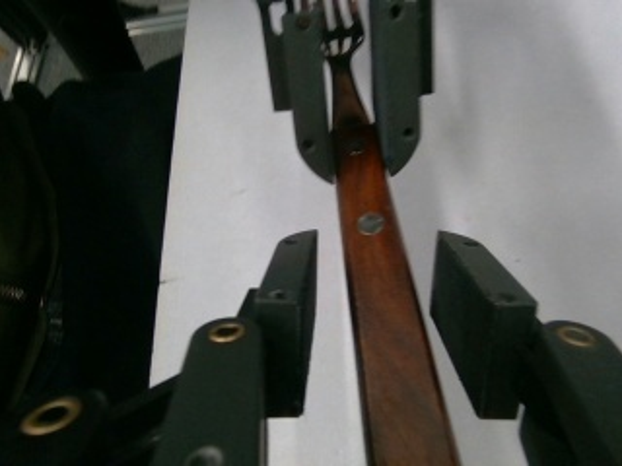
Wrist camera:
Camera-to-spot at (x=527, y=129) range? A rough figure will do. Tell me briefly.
Roughly 16 cm.
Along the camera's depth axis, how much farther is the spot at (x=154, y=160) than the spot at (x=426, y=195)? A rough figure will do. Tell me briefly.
Looks like 8 cm.
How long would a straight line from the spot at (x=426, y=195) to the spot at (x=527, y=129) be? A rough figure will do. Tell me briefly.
Around 5 cm, point to point.
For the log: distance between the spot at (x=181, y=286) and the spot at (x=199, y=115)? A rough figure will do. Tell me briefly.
I'd say 8 cm.
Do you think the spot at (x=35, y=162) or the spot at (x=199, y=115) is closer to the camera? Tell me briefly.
The spot at (x=199, y=115), I think.
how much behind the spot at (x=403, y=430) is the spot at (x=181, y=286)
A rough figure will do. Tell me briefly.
Close to 9 cm.
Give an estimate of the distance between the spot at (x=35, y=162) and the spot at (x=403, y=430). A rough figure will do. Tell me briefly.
Approximately 25 cm.
